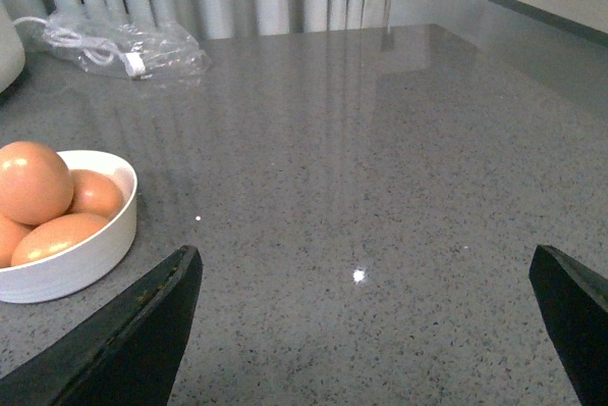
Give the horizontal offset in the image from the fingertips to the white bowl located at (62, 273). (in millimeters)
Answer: 165 to the left
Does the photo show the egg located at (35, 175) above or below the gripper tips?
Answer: Above.
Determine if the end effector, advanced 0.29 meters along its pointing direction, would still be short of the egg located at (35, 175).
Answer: No.
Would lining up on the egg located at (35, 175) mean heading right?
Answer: No.
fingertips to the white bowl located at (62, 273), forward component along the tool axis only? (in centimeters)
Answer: 9.8
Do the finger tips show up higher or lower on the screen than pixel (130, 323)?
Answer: Higher.
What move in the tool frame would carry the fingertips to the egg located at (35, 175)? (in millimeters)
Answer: 182 to the left, 55 down, 127 forward
